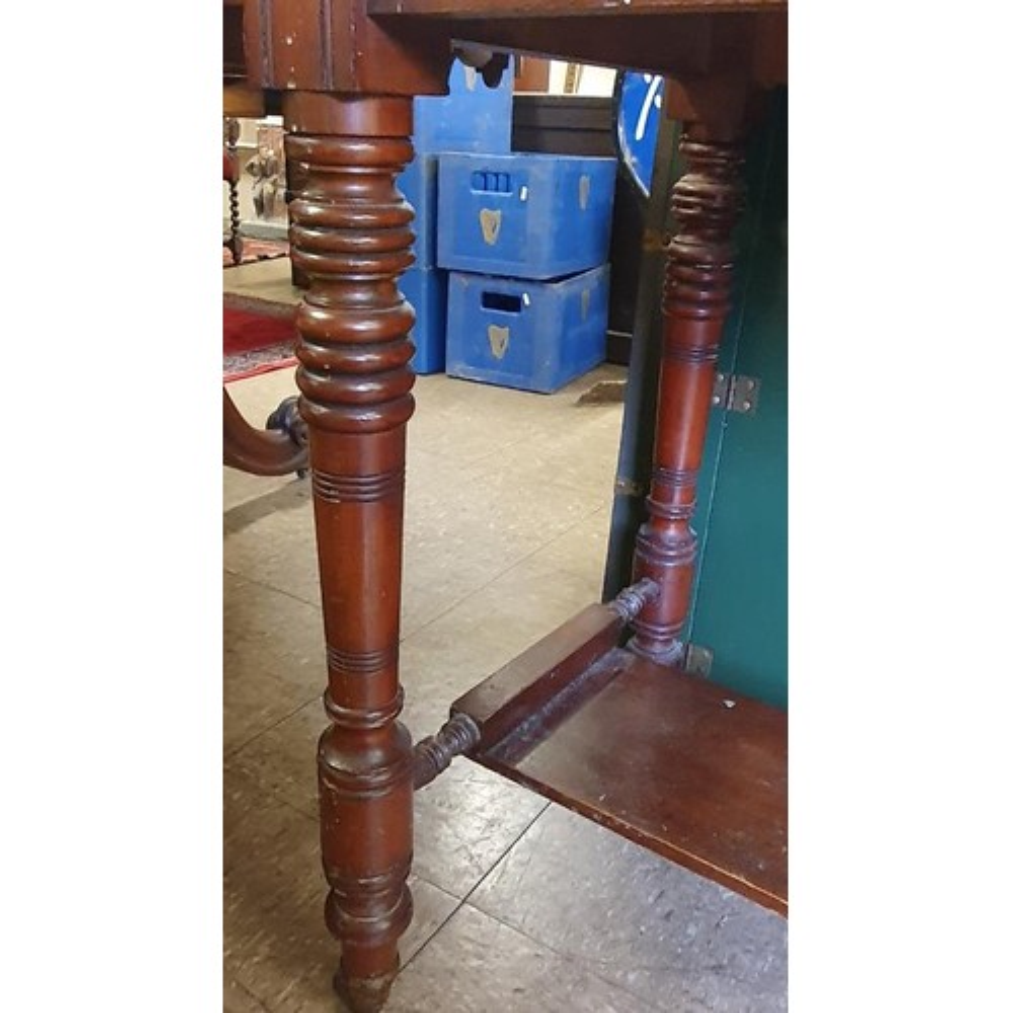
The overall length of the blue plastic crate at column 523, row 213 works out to 41 centimetres.
